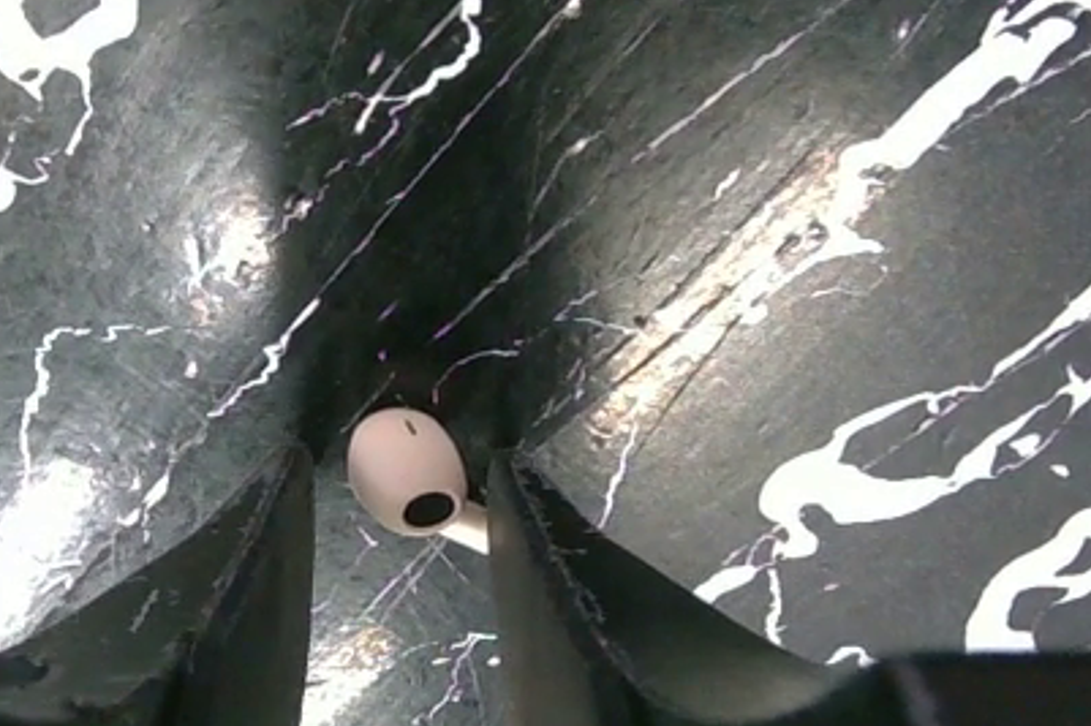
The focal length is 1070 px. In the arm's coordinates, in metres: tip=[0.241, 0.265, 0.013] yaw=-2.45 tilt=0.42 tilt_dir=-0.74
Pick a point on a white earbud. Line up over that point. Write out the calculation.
White earbud: at (404, 458)
Spot straight below the gripper: (392, 465)
Error right in the image ≈ 0.002 m
Error up in the image ≈ 0.004 m
Image right, in the arm's axes = (cos(yaw), sin(yaw)) = (cos(-2.45), sin(-2.45)) = (-0.770, -0.638)
Image up, in the arm's axes = (-sin(yaw), cos(yaw)) = (0.638, -0.770)
Move = error right × image right + error up × image up = 0.002 × (-0.770, -0.638) + 0.004 × (0.638, -0.770) = (0.001, -0.004) m
New position = tip + move = (0.241, 0.265) + (0.001, -0.004) = (0.242, 0.261) m
Distance to move = √(0.001² + (-0.004)²) = 0.004 m
Lined up already (within 0.02 m)? 0.004 < 0.02, so yes
